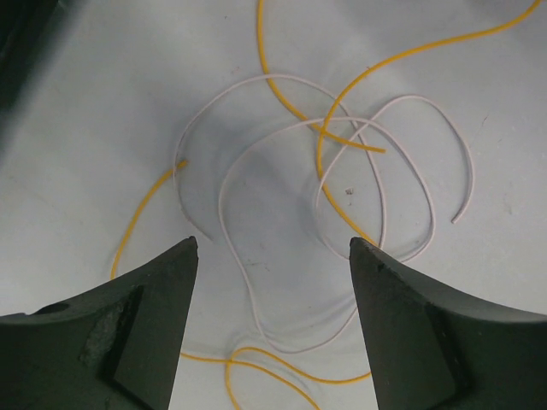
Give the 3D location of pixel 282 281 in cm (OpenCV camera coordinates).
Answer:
(0.4, 4.4, 19.8)

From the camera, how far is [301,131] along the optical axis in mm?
174

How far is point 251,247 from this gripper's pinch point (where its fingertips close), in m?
0.047

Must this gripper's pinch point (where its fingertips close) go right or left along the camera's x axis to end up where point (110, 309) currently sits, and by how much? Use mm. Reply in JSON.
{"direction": "left", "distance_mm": 36}

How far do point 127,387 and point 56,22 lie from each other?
0.601 ft

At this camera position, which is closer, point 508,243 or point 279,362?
point 508,243

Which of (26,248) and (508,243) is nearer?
(508,243)

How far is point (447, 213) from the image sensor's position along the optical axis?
176 mm

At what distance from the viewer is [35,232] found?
0.689 ft

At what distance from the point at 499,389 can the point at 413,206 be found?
0.130 metres

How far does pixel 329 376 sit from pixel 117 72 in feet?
0.717

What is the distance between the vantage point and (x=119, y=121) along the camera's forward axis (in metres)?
0.184

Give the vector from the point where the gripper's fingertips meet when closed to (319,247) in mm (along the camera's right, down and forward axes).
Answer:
(26, 5, 40)

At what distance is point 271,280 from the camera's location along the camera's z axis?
0.199m

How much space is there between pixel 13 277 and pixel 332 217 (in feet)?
0.703

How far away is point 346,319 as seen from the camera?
0.200 m

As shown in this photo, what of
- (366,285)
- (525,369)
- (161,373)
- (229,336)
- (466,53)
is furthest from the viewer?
(229,336)

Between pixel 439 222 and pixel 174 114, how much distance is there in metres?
0.154

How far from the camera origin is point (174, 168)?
0.186 meters

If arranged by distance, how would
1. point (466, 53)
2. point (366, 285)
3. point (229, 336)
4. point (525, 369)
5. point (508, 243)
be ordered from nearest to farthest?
point (525, 369)
point (366, 285)
point (466, 53)
point (508, 243)
point (229, 336)

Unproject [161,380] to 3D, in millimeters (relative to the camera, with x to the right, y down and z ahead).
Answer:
(-36, 54, 104)

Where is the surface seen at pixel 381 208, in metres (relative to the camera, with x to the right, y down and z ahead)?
(0.057, 0.001, 0.180)

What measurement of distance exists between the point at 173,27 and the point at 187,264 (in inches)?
4.72

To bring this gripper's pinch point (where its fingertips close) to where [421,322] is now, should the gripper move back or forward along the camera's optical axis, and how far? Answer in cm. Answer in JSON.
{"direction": "back", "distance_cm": 7.1}

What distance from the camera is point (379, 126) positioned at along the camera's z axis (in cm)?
16.4

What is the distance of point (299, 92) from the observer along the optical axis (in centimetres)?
16.9

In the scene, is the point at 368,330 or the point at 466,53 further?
the point at 466,53
